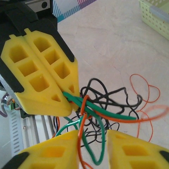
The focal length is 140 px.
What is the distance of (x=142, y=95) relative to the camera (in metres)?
0.333

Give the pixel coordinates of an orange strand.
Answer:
(80, 135)

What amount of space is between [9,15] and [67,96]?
69mm

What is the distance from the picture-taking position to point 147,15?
393mm

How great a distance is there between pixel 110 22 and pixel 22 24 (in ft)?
1.481

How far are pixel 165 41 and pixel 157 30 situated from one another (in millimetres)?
43

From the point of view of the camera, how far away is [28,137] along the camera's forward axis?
0.391 m

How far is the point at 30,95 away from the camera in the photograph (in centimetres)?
9.0

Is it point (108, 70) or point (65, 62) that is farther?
point (108, 70)

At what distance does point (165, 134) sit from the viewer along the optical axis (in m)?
0.280

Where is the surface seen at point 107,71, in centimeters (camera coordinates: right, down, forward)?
(6.7, -3.7, 40.1)

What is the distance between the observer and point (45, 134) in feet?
1.235

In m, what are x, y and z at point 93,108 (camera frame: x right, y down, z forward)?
(0.006, 0.016, 0.091)

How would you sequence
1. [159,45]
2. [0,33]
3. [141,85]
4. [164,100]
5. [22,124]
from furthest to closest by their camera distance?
[22,124]
[159,45]
[141,85]
[164,100]
[0,33]

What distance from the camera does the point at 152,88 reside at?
333mm

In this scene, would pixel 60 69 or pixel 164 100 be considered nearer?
pixel 60 69

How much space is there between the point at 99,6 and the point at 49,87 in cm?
56.4

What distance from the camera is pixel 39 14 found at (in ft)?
0.430
